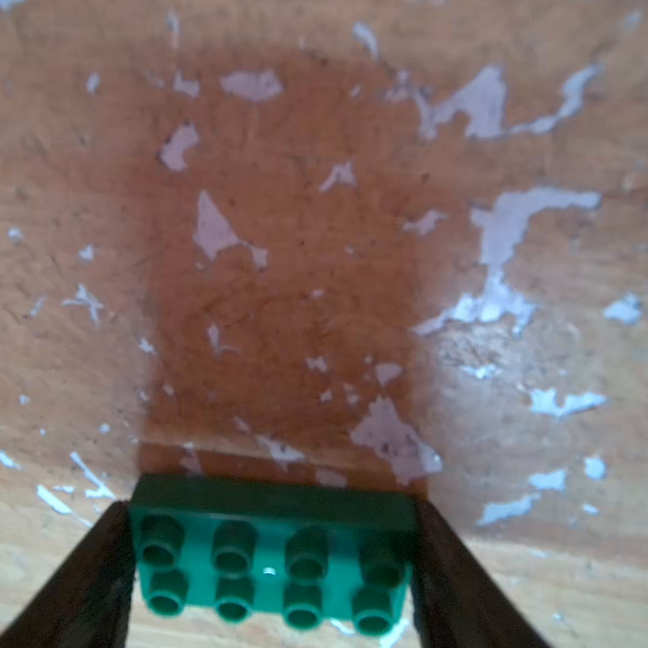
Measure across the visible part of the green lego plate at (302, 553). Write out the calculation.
Physical size ≈ 3.0 cm
Opposite edges: (265, 612), (276, 484)
Apparent size = √((276 − 265)² + (612 − 484)²) = 128 px
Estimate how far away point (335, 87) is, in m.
0.062
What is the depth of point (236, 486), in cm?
9.4
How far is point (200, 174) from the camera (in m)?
0.070
